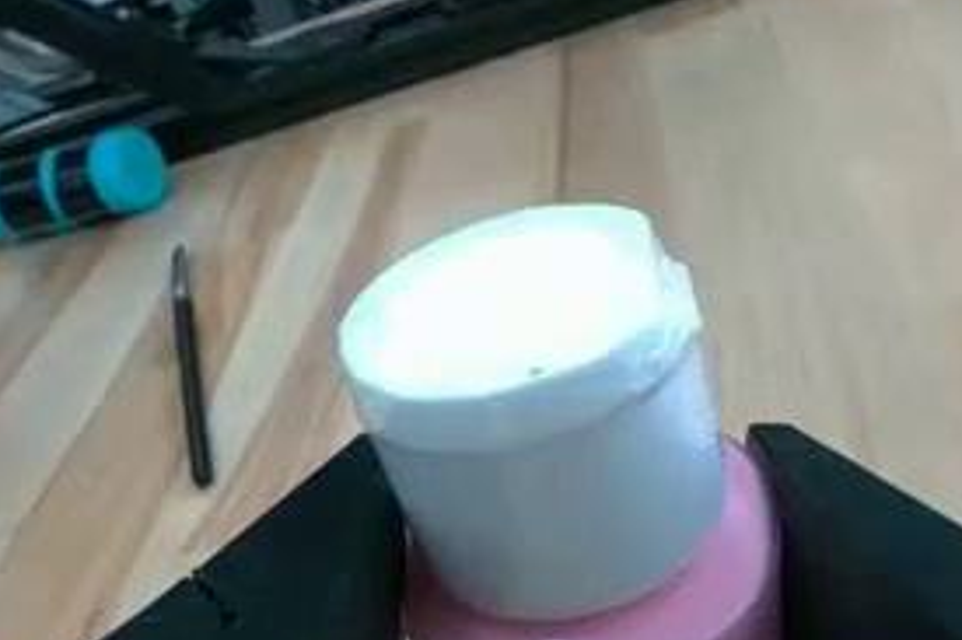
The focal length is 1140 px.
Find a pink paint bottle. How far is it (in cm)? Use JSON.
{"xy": [578, 487], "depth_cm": 7.7}
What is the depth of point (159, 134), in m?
0.509
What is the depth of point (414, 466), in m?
0.080
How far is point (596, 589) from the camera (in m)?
0.081
